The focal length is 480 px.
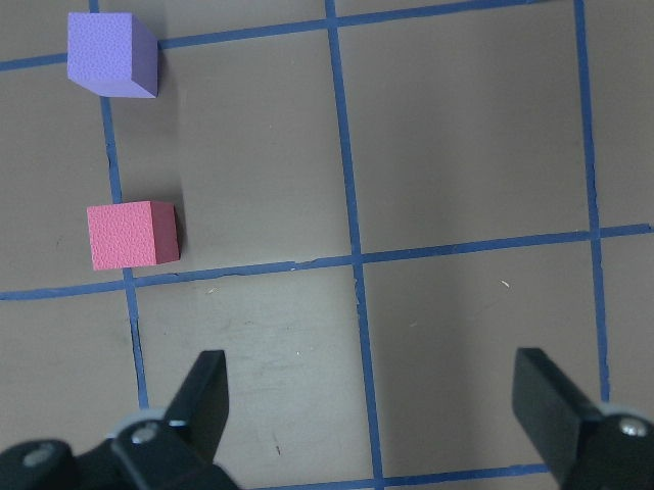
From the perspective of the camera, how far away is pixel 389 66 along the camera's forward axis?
0.48 m

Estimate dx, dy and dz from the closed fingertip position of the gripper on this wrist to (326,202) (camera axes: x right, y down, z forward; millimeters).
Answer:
(-21, -80, 328)

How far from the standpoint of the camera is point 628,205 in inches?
18.77

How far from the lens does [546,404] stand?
12.2 cm

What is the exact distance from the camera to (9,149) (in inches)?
19.51

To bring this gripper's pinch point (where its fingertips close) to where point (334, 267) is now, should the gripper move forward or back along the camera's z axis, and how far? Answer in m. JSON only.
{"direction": "forward", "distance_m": 0.332}

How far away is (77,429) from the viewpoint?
511 mm

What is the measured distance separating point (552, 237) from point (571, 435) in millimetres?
410

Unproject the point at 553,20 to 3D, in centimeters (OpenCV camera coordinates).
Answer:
(21.4, -21.9, 46.8)

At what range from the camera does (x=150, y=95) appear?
475mm

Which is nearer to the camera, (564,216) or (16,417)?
(564,216)

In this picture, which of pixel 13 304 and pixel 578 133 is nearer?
pixel 578 133

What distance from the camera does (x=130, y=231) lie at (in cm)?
43.5

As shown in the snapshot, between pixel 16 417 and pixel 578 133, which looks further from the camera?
pixel 16 417

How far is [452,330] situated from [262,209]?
0.23 metres

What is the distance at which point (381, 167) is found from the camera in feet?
1.59

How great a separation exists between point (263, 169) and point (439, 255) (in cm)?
20.0

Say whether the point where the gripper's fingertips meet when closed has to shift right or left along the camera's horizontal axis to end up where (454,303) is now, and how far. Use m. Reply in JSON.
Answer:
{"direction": "right", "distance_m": 0.110}

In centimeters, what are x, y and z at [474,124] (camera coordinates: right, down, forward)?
(13.9, -11.9, 47.7)

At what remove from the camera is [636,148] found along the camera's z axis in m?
0.47

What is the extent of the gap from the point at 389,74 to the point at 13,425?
545 millimetres

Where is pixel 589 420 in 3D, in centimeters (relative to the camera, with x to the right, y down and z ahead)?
(5.7, 4.0, 10.7)

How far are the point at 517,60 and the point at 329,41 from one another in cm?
18.7

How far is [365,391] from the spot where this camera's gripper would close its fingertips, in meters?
0.36

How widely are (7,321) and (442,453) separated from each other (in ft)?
1.58
